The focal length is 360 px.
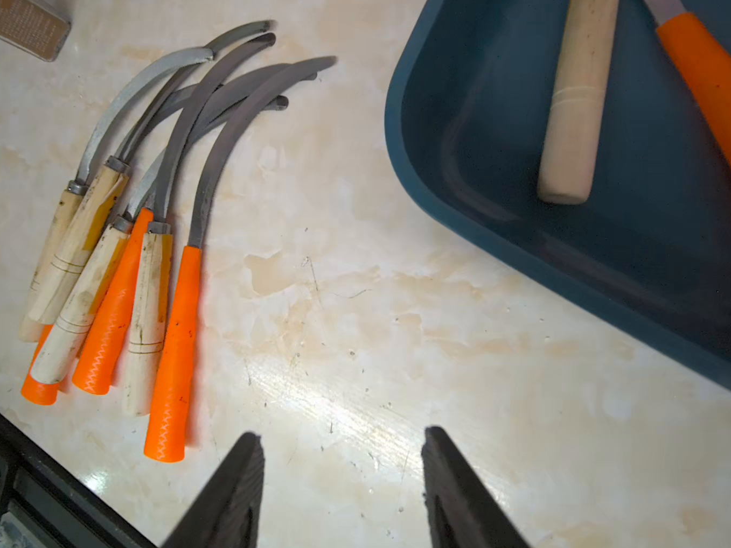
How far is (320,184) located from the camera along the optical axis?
249mm

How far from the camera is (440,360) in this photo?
0.23 meters

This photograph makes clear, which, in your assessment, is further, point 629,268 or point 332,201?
point 332,201

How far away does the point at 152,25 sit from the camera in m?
0.29

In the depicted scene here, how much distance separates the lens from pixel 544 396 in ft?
0.69

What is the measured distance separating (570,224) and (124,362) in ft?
1.13

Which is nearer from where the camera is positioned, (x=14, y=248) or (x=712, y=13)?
(x=712, y=13)

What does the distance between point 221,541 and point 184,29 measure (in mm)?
345

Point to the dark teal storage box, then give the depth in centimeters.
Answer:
[454, 131], 21.6 centimeters

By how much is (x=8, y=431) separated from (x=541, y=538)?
45.2 centimetres

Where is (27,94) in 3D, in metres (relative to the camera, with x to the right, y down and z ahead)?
(-0.345, -0.170, 0.337)

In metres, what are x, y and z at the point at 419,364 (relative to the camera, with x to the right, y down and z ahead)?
(0.033, 0.051, 0.230)

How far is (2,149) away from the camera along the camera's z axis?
34.5 centimetres

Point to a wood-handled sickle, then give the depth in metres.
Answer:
(576,74), 0.181 metres

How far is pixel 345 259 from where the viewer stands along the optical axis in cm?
24.3

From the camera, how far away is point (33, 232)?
1.084 feet

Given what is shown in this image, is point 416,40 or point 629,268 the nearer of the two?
point 416,40

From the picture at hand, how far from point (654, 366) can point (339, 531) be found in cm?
20.4

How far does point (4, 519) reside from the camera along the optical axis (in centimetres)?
32.6
